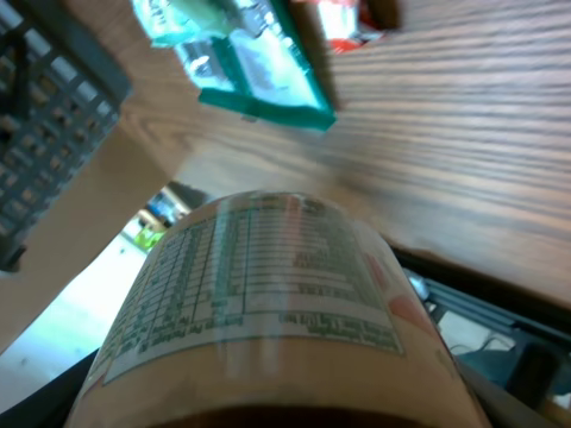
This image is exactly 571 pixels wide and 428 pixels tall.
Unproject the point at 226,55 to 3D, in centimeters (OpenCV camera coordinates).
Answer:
(-4.1, -11.0, 26.6)

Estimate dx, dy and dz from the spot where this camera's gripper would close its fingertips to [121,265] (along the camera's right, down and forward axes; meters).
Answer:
(-1.083, 0.310, 2.431)

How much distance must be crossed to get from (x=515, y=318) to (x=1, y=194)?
0.514m

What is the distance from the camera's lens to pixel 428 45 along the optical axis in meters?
0.173

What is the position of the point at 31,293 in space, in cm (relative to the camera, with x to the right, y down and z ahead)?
(-49.0, 15.3, 72.5)

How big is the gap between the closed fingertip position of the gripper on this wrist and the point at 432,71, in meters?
0.153

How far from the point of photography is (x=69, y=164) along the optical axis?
0.468 metres

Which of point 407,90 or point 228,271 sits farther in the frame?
point 407,90

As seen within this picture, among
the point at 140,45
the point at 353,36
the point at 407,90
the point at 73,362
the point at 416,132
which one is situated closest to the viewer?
the point at 353,36

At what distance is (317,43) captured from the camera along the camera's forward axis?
21.8 centimetres

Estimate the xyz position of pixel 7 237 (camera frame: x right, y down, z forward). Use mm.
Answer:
(-317, 27, 428)

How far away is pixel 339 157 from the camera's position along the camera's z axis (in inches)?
12.16

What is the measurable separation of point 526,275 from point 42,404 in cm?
29.9

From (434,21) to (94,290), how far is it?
8.958ft

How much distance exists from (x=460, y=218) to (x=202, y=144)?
0.356 m

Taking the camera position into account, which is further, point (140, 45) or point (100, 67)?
point (100, 67)

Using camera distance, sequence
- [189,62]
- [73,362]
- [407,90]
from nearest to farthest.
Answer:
[407,90]
[189,62]
[73,362]

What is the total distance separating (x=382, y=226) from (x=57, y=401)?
32.9 centimetres

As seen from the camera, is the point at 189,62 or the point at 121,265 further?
the point at 121,265

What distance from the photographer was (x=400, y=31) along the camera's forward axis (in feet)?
0.581

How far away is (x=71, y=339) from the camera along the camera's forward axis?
8.030 ft

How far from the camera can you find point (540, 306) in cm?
28.9

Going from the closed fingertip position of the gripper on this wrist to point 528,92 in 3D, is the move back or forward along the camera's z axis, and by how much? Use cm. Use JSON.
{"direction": "forward", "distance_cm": 6.7}

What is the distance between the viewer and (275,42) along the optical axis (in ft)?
0.707

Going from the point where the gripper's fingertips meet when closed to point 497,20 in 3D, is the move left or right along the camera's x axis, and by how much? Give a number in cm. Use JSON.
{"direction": "right", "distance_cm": 8.3}

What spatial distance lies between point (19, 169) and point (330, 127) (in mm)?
360

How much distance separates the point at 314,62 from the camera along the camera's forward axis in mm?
233
